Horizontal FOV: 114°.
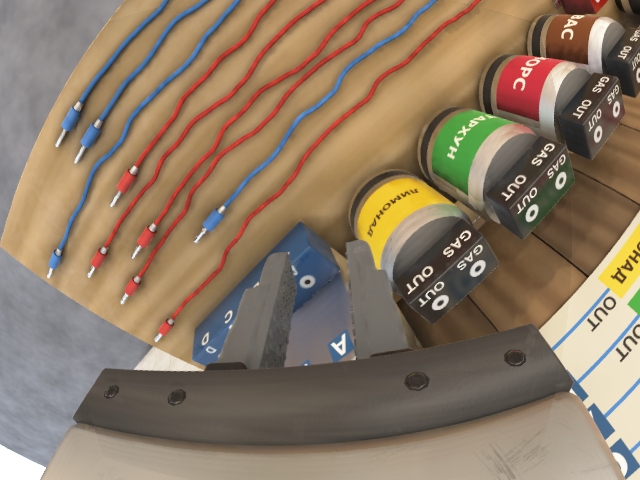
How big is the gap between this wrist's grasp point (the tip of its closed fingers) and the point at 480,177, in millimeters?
240

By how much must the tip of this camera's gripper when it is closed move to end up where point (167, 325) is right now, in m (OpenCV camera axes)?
(-0.244, 0.125, 0.308)

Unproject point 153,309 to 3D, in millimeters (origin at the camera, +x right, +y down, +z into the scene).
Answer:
(-267, 111, 458)

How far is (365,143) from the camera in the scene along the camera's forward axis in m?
0.41

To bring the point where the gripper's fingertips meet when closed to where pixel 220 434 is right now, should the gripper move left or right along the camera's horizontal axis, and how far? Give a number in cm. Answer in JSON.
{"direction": "left", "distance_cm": 1.9}

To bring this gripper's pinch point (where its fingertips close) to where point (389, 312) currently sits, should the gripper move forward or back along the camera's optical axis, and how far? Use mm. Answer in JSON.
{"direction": "back", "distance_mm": 58}

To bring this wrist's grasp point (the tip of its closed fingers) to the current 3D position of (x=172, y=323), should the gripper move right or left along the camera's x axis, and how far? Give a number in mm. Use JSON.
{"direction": "left", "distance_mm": 237}

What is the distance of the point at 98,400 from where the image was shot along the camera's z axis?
0.193 feet

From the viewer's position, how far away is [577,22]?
268 mm

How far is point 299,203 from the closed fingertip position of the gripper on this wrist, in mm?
283

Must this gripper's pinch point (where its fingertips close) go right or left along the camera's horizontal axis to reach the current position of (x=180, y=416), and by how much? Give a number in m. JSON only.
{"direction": "left", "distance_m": 0.029}

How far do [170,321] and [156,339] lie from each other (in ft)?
0.18

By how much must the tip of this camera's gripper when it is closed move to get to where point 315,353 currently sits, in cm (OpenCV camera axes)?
(-0.5, 11.9, 20.3)

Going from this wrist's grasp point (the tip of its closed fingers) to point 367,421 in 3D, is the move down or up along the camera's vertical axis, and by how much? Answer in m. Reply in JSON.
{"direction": "down", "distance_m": 0.019}

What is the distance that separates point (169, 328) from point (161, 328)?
0.61 inches

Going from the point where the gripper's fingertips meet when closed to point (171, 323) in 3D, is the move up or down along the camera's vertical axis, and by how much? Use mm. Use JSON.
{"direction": "down", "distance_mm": 122}

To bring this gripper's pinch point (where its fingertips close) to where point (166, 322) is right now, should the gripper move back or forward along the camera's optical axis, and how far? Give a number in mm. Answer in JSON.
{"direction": "forward", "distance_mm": 309}

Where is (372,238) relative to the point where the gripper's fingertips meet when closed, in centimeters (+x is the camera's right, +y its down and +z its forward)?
(6.0, -1.4, 21.3)

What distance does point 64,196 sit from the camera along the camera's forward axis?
33.7 centimetres
